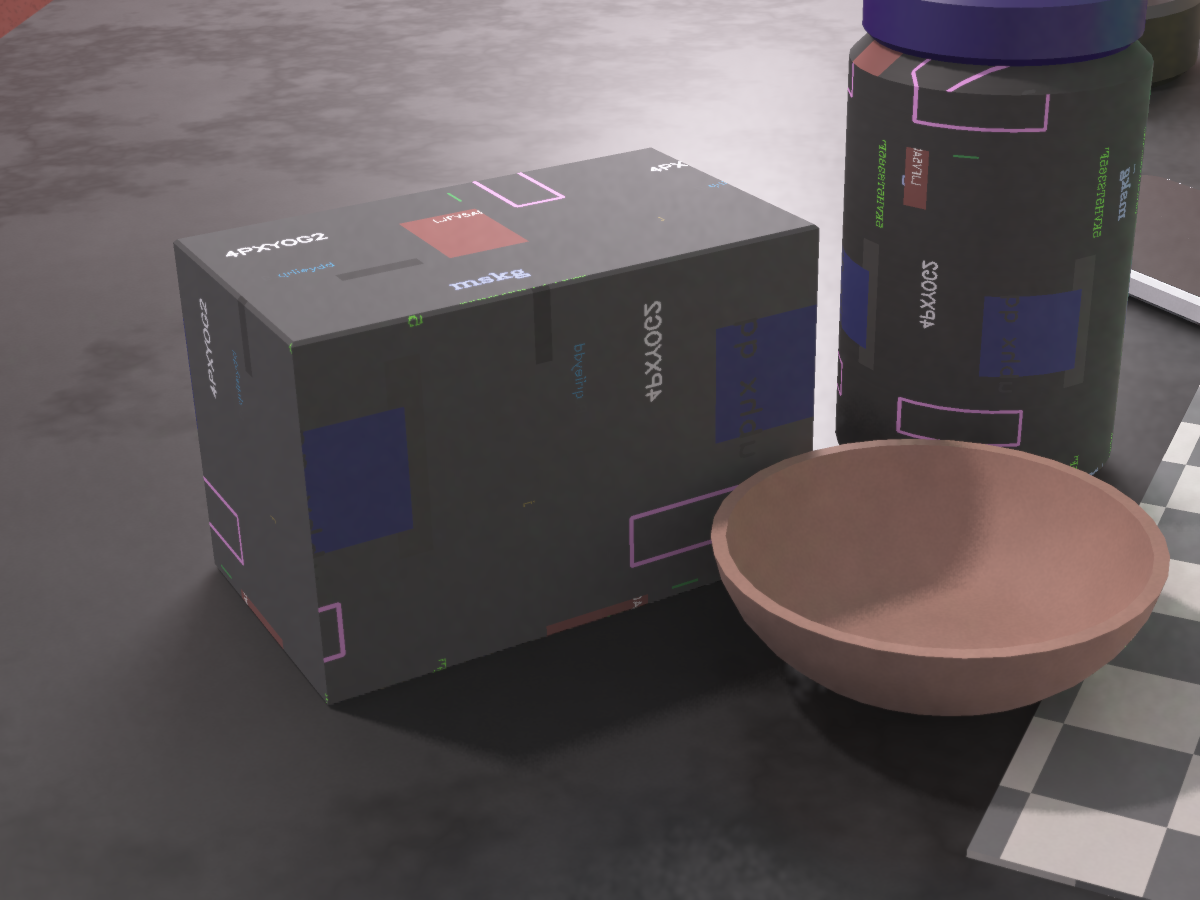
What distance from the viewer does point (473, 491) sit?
376mm

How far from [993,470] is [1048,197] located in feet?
0.200

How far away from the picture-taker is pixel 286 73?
2.725ft

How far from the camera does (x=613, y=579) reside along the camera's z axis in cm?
40.3

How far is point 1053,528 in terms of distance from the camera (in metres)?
0.401

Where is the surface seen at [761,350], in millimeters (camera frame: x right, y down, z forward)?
(35, -21, 400)

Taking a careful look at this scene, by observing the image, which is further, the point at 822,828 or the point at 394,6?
the point at 394,6

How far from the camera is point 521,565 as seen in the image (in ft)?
1.276

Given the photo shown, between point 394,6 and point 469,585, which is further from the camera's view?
point 394,6

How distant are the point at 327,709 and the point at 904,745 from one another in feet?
0.378

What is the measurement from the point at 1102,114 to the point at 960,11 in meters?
0.039

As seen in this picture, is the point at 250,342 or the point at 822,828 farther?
the point at 250,342

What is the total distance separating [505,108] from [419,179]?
3.81 inches

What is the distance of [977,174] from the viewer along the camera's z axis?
1.335 ft

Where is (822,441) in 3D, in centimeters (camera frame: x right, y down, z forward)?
(5.8, -0.2, 48.3)

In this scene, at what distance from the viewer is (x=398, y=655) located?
382 mm

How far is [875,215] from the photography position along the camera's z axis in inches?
16.82
